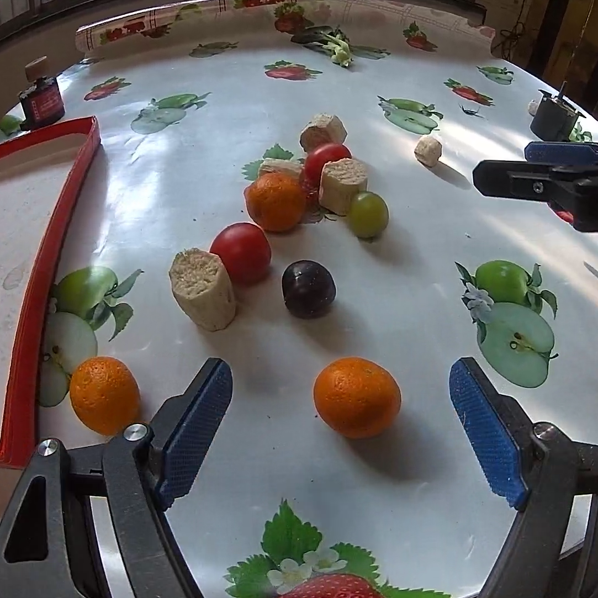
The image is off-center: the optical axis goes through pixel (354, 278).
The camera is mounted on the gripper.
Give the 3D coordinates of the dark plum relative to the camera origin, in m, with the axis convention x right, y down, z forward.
(-0.015, 0.008, 0.161)
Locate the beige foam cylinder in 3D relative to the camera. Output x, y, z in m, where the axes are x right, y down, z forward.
(-0.058, 0.008, 0.138)
